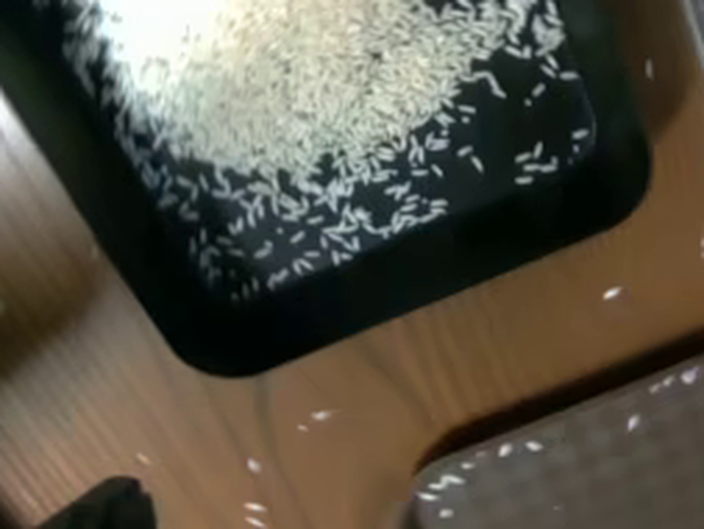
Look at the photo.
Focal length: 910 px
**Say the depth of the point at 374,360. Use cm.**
39.3

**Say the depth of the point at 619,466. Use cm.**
42.1

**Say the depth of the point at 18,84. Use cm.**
31.8

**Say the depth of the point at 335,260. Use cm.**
36.8

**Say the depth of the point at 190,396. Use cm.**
40.1

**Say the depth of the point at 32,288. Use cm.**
37.4

